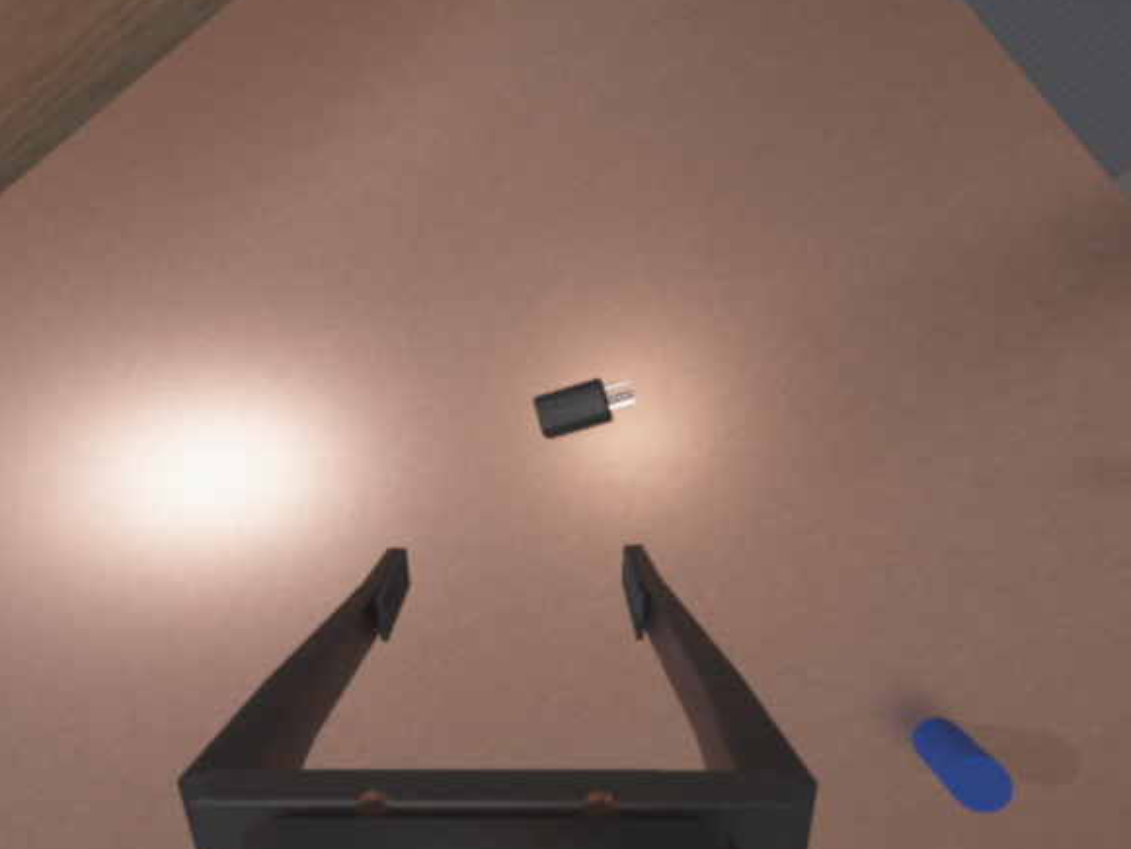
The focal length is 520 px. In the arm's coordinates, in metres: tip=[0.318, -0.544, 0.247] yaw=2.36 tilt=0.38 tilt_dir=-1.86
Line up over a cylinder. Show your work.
Cylinder: at (962, 766)
Going straight down, the gripper lands at: (588, 491)
Offset right in the picture: about 0.202 m
Offset up in the picture: about -0.144 m
Picture right, in the arm's axes = (cos(yaw), sin(yaw)) = (cos(2.36), sin(2.36)) = (-0.710, 0.704)
Picture up, in the arm's axes = (-sin(yaw), cos(yaw)) = (-0.704, -0.710)
Move = offset right * picture right + offset up * picture up = 0.202 * (-0.710, 0.704) + (-0.144) * (-0.704, -0.710) = (-0.042, 0.244) m
New position = tip + move = (0.318, -0.544) + (-0.042, 0.244) = (0.276, -0.300) m
Length of the move = sqrt((-0.042)^2 + 0.244^2) = 0.248 m
Lined up before moving (within 0.02 m)? 0.248 >= 0.02, so no
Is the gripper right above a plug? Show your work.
Plug: at (578, 406)
Going straight down, the gripper lands at: (588, 491)
Offset right in the picture: about -0.002 m
Offset up in the picture: about 0.059 m
Picture right, in the arm's axes = (cos(yaw), sin(yaw)) = (cos(2.36), sin(2.36)) = (-0.710, 0.704)
Picture up, in the arm's axes = (-sin(yaw), cos(yaw)) = (-0.704, -0.710)
Move = offset right * picture right + offset up * picture up = -0.002 * (-0.710, 0.704) + 0.059 * (-0.704, -0.710) = (-0.040, -0.043) m
New position = tip + move = (0.318, -0.544) + (-0.040, -0.043) = (0.278, -0.587) m
Length of the move = sqrt((-0.040)^2 + (-0.043)^2) = 0.059 m
Lined up (within 0.02 m)? 0.059 >= 0.02, so no
